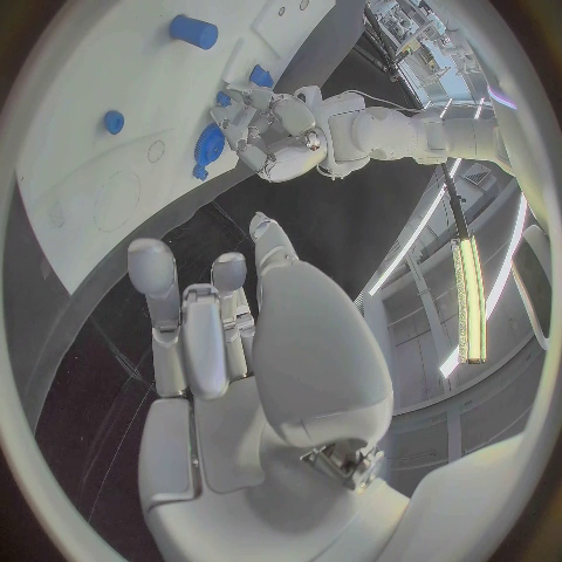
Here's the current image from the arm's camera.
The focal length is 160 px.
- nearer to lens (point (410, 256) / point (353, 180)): point (353, 180)
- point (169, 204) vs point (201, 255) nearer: point (169, 204)
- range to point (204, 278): 72.1 cm
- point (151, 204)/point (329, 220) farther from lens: point (329, 220)
